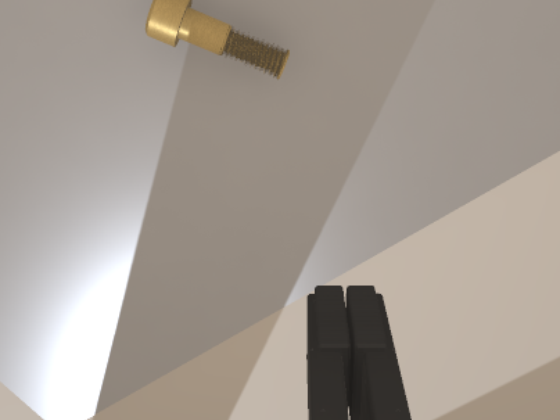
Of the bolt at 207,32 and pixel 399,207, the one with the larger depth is pixel 399,207.
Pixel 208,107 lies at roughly 32.6 cm from the camera.
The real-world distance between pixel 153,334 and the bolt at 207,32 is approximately 20.0 cm.
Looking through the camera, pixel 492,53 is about 31.1 cm away.
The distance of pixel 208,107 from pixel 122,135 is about 5.1 cm.
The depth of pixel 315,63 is 31.5 cm.
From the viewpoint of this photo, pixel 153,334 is 39.2 cm away.
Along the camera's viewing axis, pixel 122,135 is 33.4 cm out.
